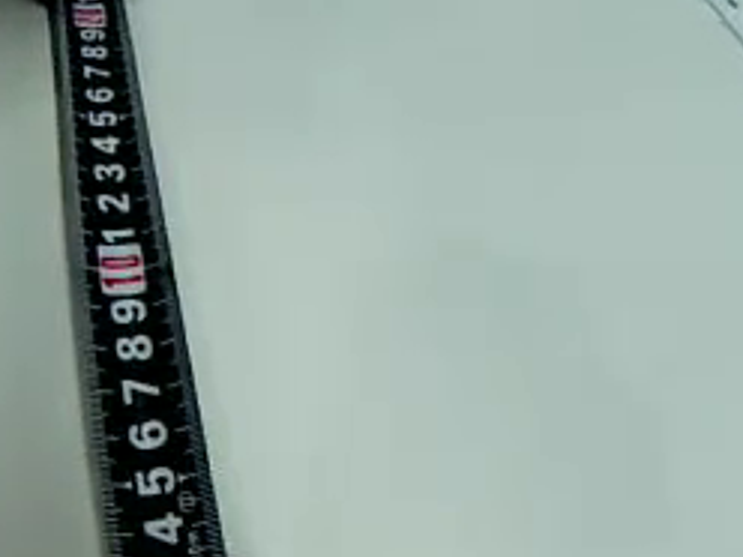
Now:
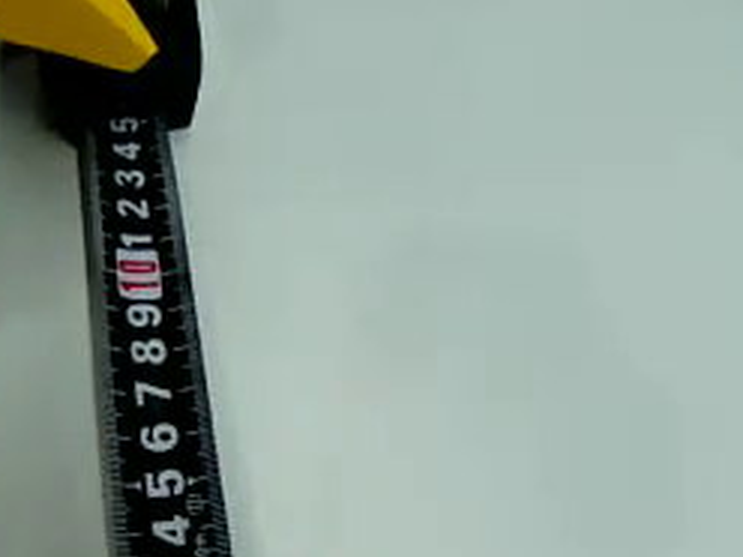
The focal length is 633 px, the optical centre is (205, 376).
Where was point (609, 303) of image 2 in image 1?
[517, 111]
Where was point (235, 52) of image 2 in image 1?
out of view
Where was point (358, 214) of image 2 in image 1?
[284, 44]
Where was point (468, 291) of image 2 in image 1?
[383, 96]
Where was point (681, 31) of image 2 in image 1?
out of view
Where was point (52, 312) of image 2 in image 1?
[25, 123]
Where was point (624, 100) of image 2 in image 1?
out of view
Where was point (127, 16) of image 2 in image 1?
out of view
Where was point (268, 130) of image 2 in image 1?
out of view
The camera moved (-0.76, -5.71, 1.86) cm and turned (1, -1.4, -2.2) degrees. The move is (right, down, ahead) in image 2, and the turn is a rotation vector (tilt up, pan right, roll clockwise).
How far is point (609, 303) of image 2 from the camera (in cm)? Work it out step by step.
In image 1: (517, 111)
Lens distortion: too large to triangulate
Estimated depth ≈ 15.2 cm
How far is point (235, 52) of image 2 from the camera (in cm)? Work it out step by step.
In image 1: out of view, so can't triangulate
Estimated depth ≈ 18.5 cm
